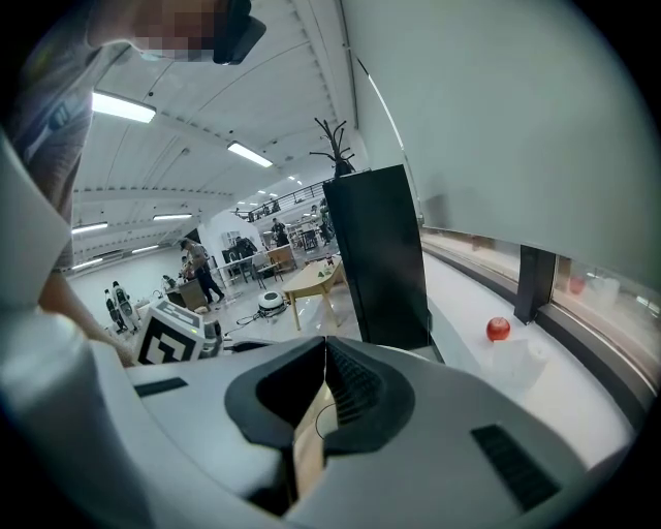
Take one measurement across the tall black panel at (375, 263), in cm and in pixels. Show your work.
Actual size ≈ 40.5 cm
Opposite edges: (345, 271), (421, 252)
Apparent size = √((421 - 345)² + (271 - 252)²) = 78 px
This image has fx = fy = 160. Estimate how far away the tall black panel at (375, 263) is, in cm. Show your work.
Distance from the camera = focal length × actual size / apparent size = 160 × 40.5 / 78 = 83.1 cm
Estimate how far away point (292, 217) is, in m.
4.55
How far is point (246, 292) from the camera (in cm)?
356.7
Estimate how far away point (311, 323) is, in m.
1.59
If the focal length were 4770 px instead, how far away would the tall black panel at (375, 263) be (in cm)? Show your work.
Distance from the camera = focal length × actual size / apparent size = 4770 × 40.5 / 78 = 2476.7 cm
